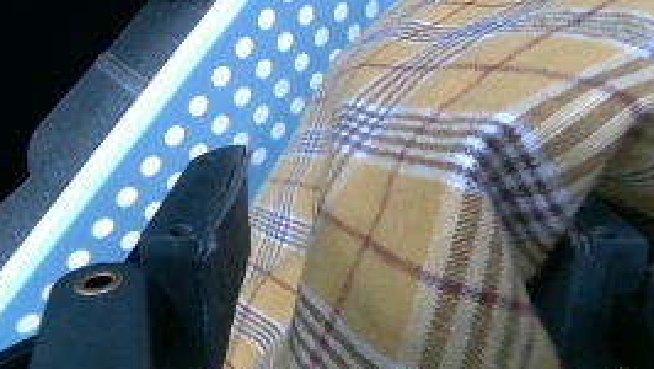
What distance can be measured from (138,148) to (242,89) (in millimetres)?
50

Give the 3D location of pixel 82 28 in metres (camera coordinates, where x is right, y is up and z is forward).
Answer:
(-0.550, 0.351, 1.164)

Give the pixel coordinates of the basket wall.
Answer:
[202,102]

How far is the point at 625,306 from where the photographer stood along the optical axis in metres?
0.076

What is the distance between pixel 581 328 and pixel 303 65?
18.8 centimetres

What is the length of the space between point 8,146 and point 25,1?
337 mm

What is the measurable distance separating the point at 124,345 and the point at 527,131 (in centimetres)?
5.5

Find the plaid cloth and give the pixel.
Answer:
(561, 62)

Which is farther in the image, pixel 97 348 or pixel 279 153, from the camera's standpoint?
pixel 279 153

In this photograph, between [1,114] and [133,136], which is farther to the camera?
[1,114]

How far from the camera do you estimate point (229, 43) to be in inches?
8.38

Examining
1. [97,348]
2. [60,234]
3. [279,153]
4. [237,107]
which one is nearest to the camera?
[97,348]

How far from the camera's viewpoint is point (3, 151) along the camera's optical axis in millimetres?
1180

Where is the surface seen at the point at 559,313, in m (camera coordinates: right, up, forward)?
(0.034, -0.019, 0.080)

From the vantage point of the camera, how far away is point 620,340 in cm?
7.7

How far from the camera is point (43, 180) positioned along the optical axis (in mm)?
1274

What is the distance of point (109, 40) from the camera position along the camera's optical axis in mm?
1259

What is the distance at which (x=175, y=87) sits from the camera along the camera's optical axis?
0.205 metres

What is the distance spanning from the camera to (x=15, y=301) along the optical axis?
0.199m
